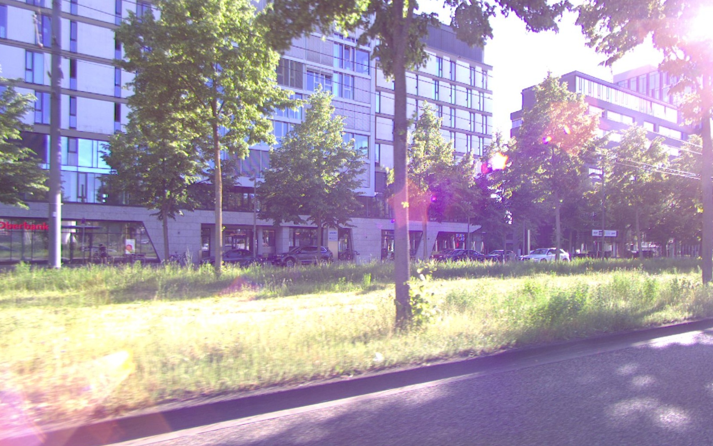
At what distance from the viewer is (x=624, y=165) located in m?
31.6

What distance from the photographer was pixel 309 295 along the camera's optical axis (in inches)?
431

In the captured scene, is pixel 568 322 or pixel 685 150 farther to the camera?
pixel 685 150

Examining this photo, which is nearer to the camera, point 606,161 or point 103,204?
point 606,161

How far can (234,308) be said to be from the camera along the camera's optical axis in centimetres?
858

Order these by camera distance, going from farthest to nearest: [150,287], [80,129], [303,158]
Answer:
[80,129]
[303,158]
[150,287]

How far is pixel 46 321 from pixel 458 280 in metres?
11.6

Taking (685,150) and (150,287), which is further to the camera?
(685,150)

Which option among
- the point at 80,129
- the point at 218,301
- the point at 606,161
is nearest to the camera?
the point at 218,301

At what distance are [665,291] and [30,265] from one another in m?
17.8

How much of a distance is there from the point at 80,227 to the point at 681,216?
66.6 m

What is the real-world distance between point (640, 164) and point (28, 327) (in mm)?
36145

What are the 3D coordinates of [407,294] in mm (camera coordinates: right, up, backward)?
(737, -999, -6335)

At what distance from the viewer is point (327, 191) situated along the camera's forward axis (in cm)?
3157

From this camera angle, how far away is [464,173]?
1341 inches

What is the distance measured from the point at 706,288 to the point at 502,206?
30665 mm

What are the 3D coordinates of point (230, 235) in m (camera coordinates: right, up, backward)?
(-12.64, -1.21, -43.38)

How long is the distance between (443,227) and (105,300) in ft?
160

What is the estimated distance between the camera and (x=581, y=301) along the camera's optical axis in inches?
295

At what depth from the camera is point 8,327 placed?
568cm

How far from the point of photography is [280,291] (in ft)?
36.7

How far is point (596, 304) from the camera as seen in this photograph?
7564mm

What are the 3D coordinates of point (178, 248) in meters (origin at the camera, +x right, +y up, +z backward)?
(-15.91, -2.16, -38.49)
